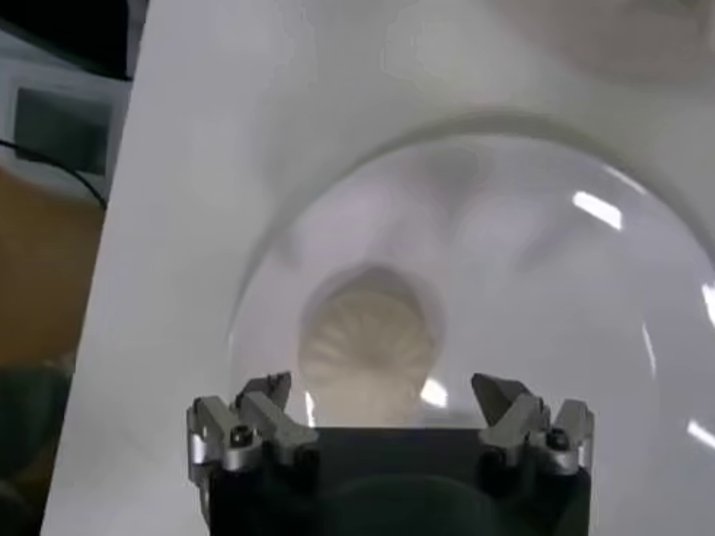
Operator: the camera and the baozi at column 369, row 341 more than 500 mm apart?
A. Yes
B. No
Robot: B.
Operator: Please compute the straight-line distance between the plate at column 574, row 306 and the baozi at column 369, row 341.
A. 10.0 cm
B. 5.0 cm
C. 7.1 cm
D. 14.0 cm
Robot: D.
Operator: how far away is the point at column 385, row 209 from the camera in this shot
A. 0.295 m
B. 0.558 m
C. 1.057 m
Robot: A.
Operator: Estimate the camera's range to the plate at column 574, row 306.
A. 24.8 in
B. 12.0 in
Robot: B.
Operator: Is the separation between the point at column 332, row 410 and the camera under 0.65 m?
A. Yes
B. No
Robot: A.
